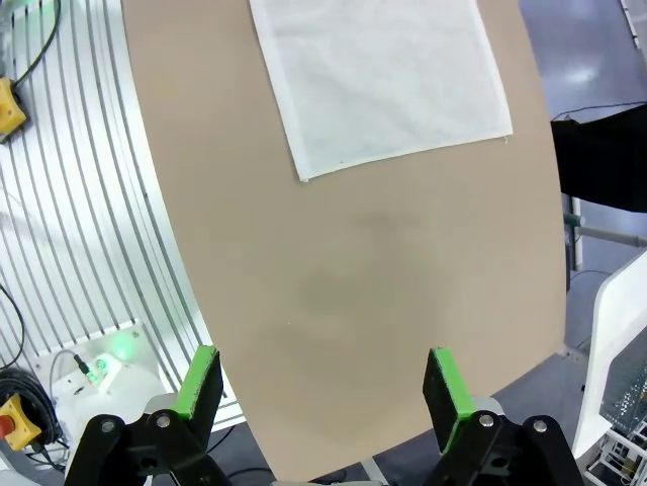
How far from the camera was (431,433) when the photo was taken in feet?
5.652

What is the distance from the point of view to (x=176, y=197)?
14.90 inches

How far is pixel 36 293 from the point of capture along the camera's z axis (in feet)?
1.505

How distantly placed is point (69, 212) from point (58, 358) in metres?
0.247

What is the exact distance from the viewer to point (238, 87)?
0.376 metres

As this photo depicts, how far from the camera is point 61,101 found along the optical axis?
0.423 m

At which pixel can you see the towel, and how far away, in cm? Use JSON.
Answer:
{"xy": [379, 76], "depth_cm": 41.6}

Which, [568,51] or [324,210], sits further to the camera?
[568,51]

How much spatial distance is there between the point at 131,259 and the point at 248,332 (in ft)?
0.745

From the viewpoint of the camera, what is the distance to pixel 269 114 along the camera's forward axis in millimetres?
391

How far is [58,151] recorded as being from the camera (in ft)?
1.432

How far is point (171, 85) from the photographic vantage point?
1.159 feet

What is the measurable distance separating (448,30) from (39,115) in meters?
0.624

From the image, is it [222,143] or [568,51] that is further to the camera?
[568,51]

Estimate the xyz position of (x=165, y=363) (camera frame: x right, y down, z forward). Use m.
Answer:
(-0.261, 0.184, 0.540)

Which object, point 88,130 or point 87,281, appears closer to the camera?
point 88,130

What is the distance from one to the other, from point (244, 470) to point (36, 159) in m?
1.567

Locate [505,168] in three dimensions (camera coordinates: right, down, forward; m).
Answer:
(0.272, -0.124, 0.495)
